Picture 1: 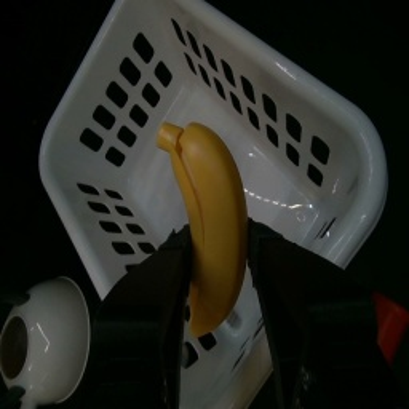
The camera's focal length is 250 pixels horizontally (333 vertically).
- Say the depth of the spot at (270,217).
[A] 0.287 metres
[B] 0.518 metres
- A
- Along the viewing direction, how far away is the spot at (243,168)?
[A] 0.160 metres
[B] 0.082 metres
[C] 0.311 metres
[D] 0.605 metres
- C
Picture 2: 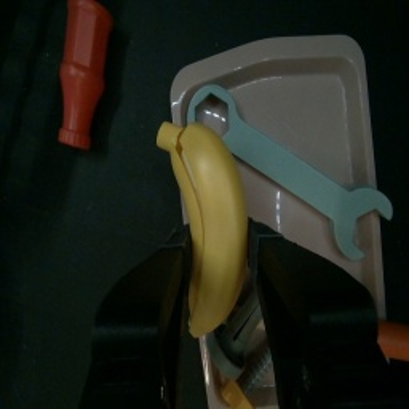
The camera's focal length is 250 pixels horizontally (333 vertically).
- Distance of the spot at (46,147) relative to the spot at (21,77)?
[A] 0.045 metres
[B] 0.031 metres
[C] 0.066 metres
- A
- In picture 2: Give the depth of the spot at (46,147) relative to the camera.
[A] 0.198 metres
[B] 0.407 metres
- A
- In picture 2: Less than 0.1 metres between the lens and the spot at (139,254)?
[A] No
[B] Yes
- A
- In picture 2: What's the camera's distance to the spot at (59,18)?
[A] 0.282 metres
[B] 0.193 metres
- B
